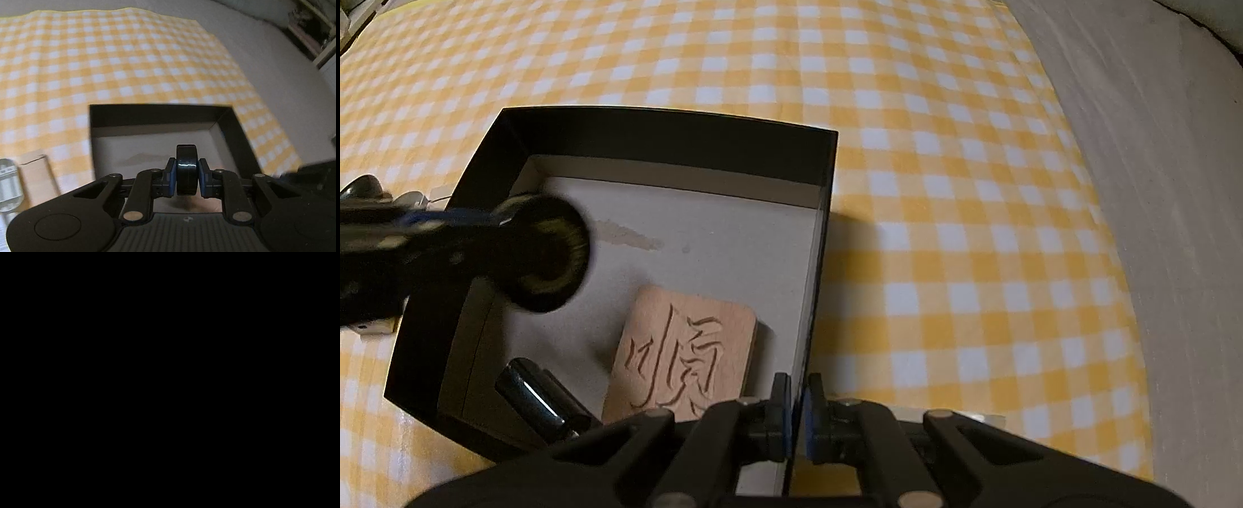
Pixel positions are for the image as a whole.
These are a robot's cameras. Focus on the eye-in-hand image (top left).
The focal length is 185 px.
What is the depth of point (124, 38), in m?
0.355
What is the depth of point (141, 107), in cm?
20.3
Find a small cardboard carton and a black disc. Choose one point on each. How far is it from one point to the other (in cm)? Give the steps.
Small cardboard carton: pixel (38, 176), depth ≈ 14.1 cm
Black disc: pixel (186, 167), depth ≈ 13.1 cm
Difference across the image ≈ 16.0 cm
Depth difference = 14.1 - 13.1 = 1.0 cm
Straight-line distance = √(difference across the image² + depth difference²) = √(16.0² + 1.0²) = 16.0 cm
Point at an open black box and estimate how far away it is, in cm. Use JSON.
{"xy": [161, 113], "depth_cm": 22.5}
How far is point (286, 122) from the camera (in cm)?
46.0
